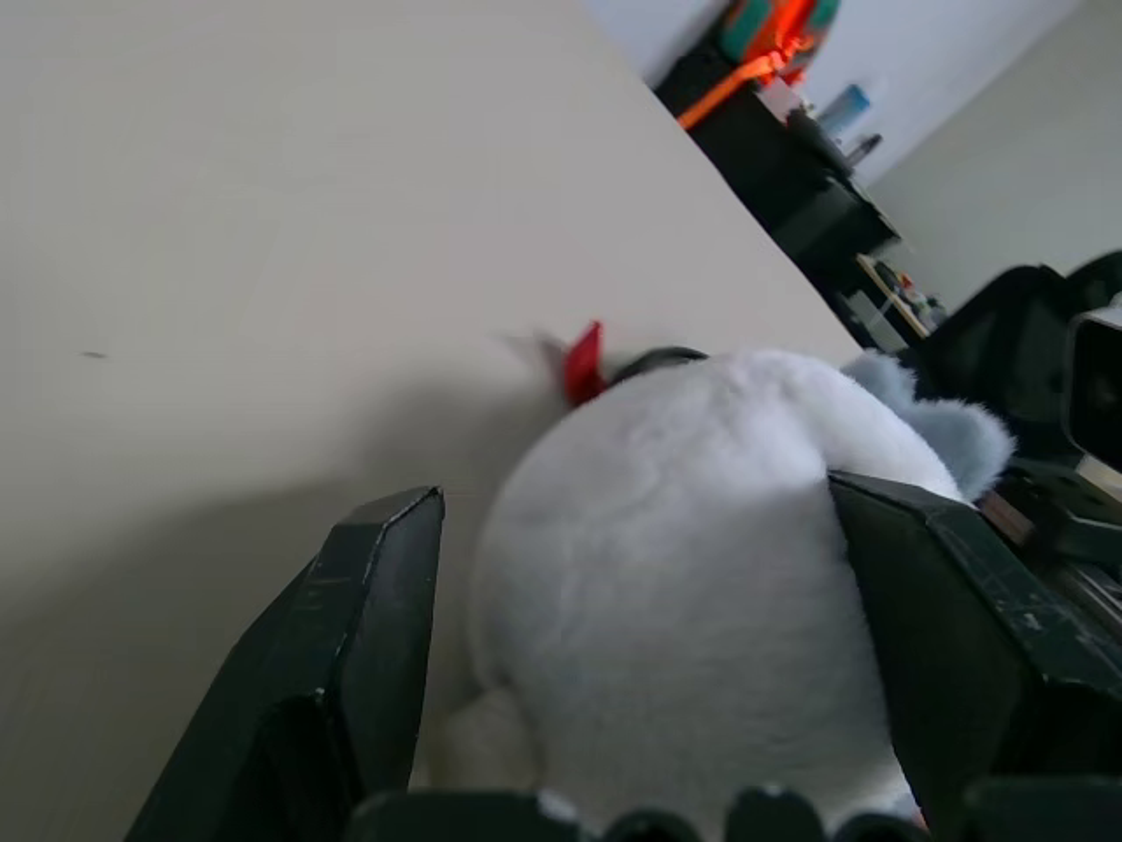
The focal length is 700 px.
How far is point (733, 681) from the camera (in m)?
0.09
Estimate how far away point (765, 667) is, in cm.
8.7
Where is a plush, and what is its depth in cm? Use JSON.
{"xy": [672, 648], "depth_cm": 8.9}
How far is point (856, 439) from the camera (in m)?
0.11
